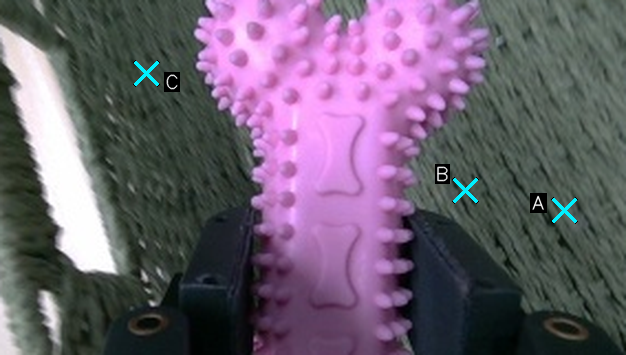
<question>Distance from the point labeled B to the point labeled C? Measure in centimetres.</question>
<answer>15.4</answer>
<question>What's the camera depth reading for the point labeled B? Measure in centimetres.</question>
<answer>19.3</answer>
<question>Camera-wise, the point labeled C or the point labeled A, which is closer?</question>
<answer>point labeled A</answer>
